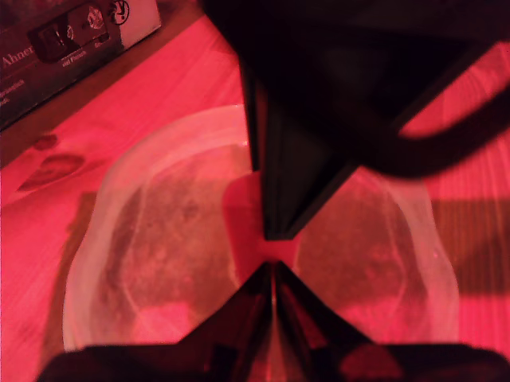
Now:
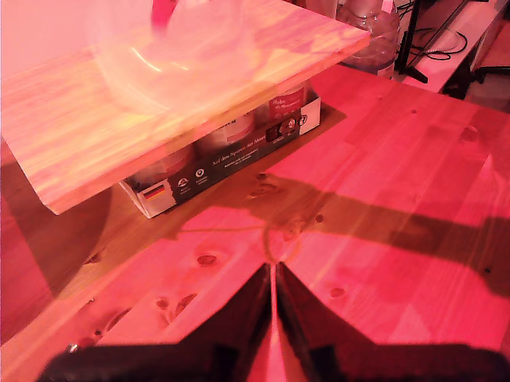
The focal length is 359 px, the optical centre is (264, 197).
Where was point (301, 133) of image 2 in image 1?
[128, 43]
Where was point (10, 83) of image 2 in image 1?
out of view
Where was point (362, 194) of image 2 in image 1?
hidden
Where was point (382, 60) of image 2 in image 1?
out of view
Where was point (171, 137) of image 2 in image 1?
out of view
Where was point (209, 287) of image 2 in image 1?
out of view
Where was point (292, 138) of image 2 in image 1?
[109, 55]
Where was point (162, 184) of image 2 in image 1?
out of view
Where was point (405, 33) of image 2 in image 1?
out of view
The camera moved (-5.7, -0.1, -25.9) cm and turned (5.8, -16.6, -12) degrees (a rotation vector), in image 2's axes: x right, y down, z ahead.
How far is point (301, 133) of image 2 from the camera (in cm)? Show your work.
Same point in image 1: (128, 43)
Lens distortion: small
With the camera's turn undone = (128, 43) rotated by (-5.8, 16.6, 12) degrees = (268, 79)
Disparity in y = 79 − 133 = -54 px
Pixels from centre = 79 − 197 = -118 px
Depth = (focal length × move down − pixels from centre × move ahead) ÷ disparity = (359 × (-0.1) − (-118) × (-25.9)) ÷ (-54) = (-35.9 − 3056.2) ÷ (-54) = -3092.1 ÷ (-54) = 57.3 cm
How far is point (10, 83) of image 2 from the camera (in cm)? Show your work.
Same point in image 1: out of view, so can't triangulate
Depth by eye ≈ 47.4 cm
